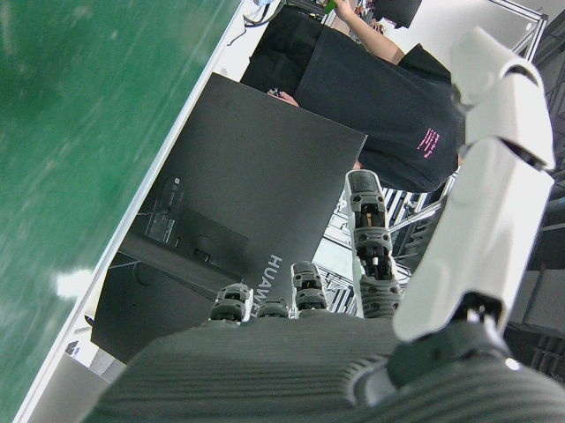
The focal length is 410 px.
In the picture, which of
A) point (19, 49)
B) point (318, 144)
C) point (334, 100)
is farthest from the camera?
point (334, 100)

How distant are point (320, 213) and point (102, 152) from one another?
428 mm

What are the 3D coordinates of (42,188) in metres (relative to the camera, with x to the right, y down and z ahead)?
(-0.096, -0.011, 0.163)

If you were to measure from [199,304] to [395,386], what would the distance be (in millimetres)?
635

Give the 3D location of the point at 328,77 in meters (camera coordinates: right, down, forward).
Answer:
(0.154, -0.471, 1.399)

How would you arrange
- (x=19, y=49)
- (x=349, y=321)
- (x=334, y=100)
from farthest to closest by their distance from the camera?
(x=334, y=100), (x=19, y=49), (x=349, y=321)

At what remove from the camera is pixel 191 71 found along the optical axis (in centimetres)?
25.7

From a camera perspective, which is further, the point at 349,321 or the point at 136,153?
the point at 136,153

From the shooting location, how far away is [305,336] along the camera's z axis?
0.091 m

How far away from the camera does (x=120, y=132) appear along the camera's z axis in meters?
0.206

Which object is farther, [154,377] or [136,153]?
[136,153]

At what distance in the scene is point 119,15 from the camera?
0.159m

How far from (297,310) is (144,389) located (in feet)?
0.522

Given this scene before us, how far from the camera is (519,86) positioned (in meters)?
0.084

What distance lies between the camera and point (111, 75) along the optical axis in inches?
6.79

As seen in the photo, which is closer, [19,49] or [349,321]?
[349,321]

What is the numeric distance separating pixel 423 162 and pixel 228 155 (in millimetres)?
1042

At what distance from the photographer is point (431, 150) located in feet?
4.783

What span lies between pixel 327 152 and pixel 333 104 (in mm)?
882

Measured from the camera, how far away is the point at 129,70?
0.185 m

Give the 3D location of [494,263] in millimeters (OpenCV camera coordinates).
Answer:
(37, 9, 72)

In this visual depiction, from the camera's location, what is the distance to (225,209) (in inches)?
25.12

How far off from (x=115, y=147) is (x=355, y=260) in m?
0.132
